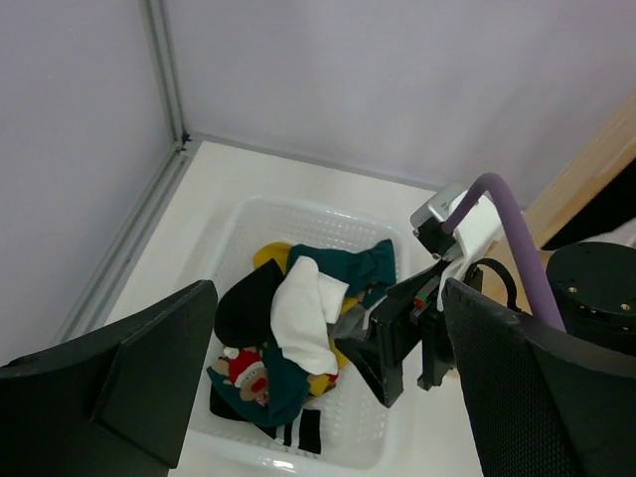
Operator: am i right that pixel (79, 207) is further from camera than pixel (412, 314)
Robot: Yes
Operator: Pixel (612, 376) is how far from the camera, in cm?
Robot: Roughly 6.2cm
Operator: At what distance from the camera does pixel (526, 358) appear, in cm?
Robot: Roughly 8.6cm
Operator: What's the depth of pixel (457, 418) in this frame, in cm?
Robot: Roughly 53.3cm
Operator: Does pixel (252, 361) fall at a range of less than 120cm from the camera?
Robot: Yes
